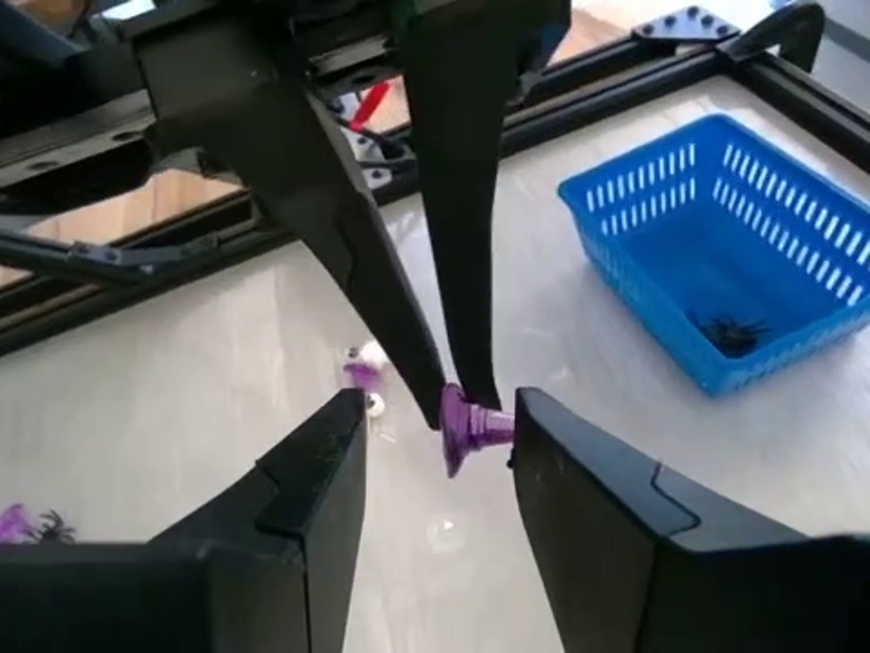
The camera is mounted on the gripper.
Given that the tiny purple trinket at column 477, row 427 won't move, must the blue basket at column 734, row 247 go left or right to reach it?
left

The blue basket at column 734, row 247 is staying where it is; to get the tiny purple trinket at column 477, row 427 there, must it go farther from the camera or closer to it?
farther

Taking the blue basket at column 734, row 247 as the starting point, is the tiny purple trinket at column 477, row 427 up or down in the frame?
down

